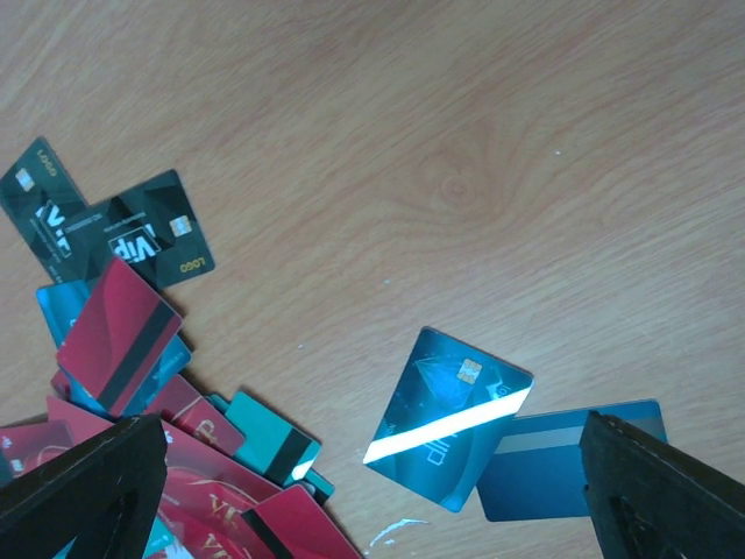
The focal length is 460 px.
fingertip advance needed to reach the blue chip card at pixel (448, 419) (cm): 9.3
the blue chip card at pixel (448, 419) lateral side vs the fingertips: right
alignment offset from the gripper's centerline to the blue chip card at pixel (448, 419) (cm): 3.6 to the right, then 8.2 down
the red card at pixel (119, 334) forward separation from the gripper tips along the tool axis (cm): 14.2
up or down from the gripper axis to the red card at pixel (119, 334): down
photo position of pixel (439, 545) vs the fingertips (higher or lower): lower
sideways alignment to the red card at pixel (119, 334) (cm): 14.2 to the left
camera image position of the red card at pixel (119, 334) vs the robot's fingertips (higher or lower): higher
